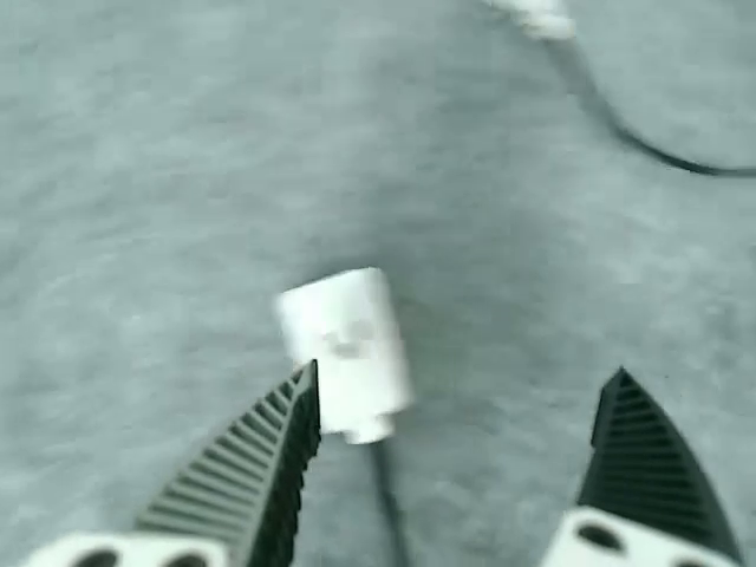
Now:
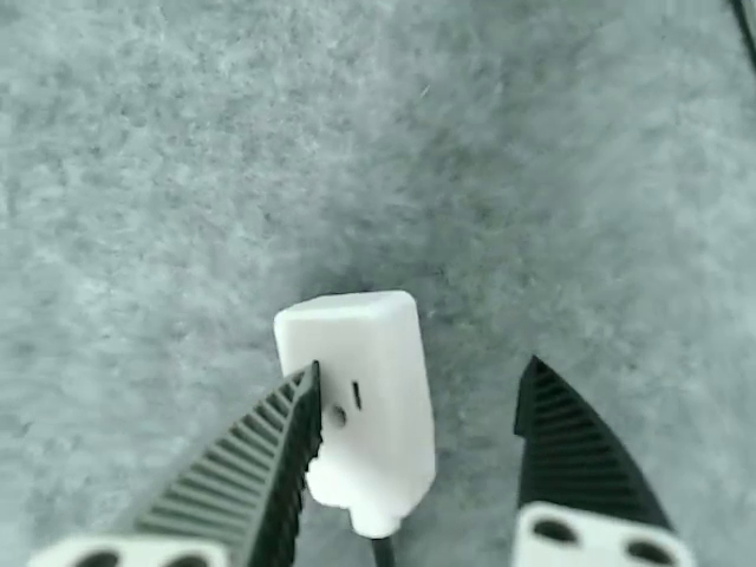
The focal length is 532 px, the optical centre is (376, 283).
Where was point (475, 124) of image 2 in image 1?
[396, 169]
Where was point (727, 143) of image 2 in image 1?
[578, 154]
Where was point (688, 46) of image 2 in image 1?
[534, 95]
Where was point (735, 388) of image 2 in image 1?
[632, 328]
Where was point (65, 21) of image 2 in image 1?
[113, 146]
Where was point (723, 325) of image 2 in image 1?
[609, 282]
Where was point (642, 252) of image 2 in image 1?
[534, 238]
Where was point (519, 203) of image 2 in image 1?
[437, 217]
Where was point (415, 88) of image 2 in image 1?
[350, 152]
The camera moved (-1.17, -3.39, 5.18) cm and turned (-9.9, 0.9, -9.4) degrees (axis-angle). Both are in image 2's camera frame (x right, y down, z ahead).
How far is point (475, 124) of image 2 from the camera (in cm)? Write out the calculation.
Match in image 1: (396, 169)
Lens distortion: small
Corrected for the turn = (396, 169) rotated by (9.9, -0.9, 9.4) degrees = (416, 73)
Parallax in x = 416 - 475 = -59 px
Pixels from centre = 416 - 376 = 40 px
Depth = (focal length × move right - pixels from centre × move ahead) / parallax = (532 × (-1.17) - 40 × 5.18) / (-59) = (-622.44 - 207.2) / (-59) = -829.64 / (-59) = 14.1 cm
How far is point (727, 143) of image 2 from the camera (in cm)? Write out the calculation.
Match in image 1: (578, 154)
Lens distortion: small
Corrected for the turn = (578, 154) rotated by (9.9, -0.9, 9.4) degrees = (606, 90)
Parallax in x = 606 - 727 = -121 px
Pixels from centre = 606 - 376 = 230 px
Depth = (focal length × move right - pixels from centre × move ahead) / parallax = (532 × (-1.17) - 230 × 5.18) / (-121) = (-622.44 - 1191.4) / (-121) = -1813.84 / (-121) = 15.0 cm
